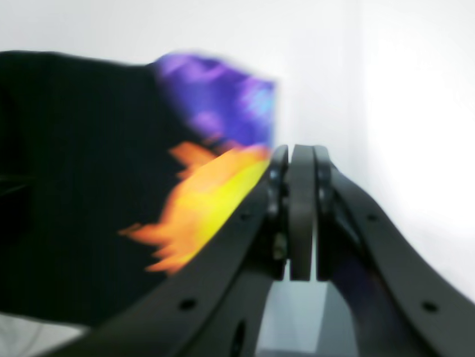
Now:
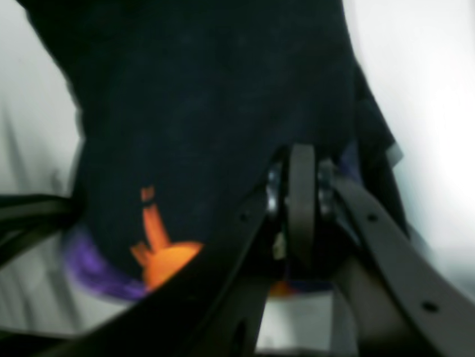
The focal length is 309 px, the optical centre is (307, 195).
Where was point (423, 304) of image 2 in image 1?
on the gripper
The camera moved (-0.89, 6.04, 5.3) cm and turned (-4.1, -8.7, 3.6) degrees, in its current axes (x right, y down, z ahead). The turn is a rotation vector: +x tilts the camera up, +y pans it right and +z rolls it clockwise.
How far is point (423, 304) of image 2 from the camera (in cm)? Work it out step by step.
In image 1: it moves with the camera, so can't triangulate
Estimated depth ≈ 5.8 cm
